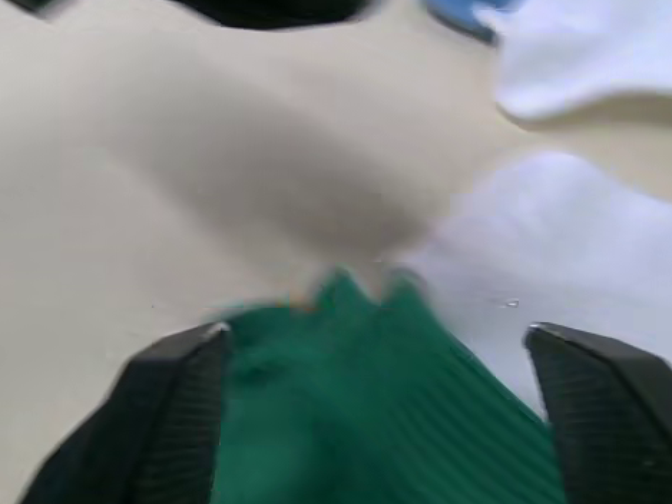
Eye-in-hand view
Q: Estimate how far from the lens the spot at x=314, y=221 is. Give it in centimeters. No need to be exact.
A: 22 centimeters
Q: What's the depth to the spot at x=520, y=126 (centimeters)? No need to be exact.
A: 23 centimeters
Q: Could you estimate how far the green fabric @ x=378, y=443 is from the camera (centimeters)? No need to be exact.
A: 15 centimeters
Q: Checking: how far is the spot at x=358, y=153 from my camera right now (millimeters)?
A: 234 millimeters
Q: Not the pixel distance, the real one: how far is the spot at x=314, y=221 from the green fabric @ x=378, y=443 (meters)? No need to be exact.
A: 0.09 meters
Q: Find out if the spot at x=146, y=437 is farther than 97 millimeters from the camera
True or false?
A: False
